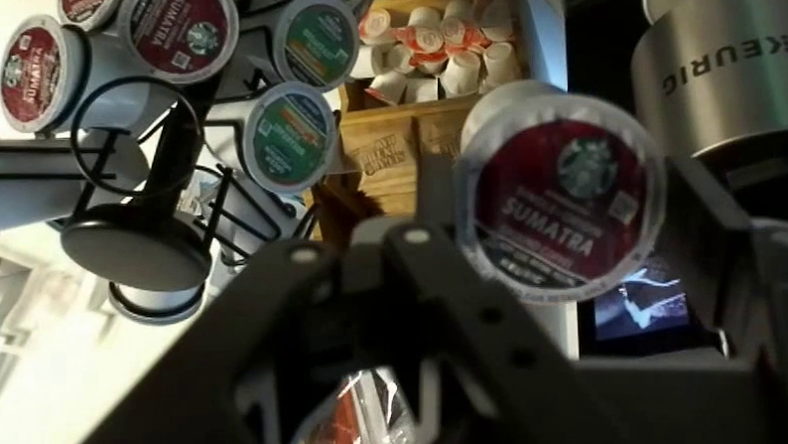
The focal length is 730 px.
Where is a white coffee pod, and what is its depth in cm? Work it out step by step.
Pixel: (566, 201)
Opposite edges: (456, 174), (662, 225)
Apparent size = √((662 − 456)² + (225 − 174)²) = 212 px
Actual size ≈ 4.5 cm
Depth = focal length × actual size ÷ apparent size = 730 × 4.5 ÷ 212 = 15.5 cm
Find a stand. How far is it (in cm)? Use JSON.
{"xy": [138, 247], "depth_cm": 31.5}
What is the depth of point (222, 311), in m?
0.10
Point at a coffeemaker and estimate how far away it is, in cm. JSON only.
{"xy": [772, 64], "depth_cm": 30.5}
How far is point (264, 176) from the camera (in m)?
0.31
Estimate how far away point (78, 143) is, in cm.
32.0
